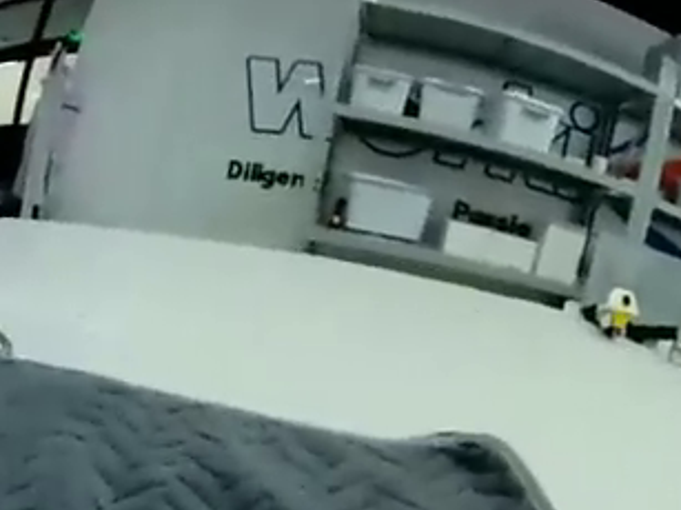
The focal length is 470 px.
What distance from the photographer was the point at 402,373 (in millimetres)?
390

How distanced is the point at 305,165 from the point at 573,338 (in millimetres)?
2123

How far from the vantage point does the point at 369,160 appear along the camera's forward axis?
2600 millimetres

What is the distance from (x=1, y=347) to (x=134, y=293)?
0.205 m

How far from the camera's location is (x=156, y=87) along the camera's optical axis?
99.77 inches

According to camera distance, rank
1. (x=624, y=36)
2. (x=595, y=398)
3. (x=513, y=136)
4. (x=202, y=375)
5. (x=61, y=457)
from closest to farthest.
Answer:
(x=61, y=457) < (x=202, y=375) < (x=595, y=398) < (x=513, y=136) < (x=624, y=36)

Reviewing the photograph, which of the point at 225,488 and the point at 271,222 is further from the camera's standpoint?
the point at 271,222

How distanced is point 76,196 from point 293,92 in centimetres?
141.6

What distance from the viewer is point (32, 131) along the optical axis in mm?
2189

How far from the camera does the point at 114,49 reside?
2.451 m

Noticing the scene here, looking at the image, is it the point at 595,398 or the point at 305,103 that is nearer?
the point at 595,398

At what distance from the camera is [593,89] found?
2266mm

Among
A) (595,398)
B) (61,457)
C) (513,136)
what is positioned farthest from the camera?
(513,136)

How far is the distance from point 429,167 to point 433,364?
2.271 m

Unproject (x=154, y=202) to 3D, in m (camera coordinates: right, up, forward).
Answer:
(-1.101, 0.352, 2.646)

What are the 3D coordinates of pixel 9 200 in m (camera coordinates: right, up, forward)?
(-1.910, 0.441, 2.239)

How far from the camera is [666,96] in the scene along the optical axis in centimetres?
180.7

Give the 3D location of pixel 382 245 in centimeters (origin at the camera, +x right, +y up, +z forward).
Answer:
(18.9, 4.6, 212.9)

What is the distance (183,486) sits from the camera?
0.580ft

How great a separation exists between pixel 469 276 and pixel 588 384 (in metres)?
2.137

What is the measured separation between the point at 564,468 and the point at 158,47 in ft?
9.620

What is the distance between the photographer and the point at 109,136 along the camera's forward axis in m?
2.533
